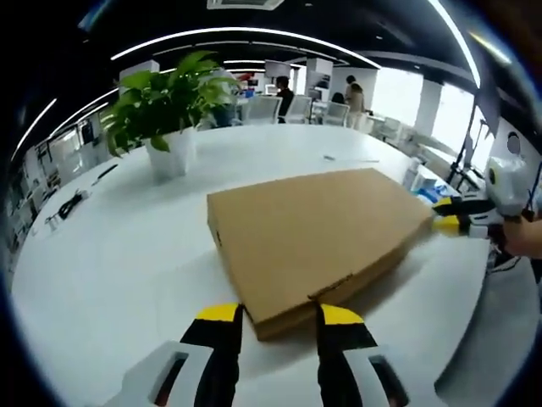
Which is further into the scene, pixel [350, 197] or the shoe box @ [318, 236]? Tell me briefly. Pixel [350, 197] is further away.
what is distance of pixel [164, 212] to the camera
Tell me briefly. Approximately 31.0cm.
I'm wondering how far the shoe box @ [318, 236] is from pixel [350, 197]. Tell me briefly. roughly 8.1cm
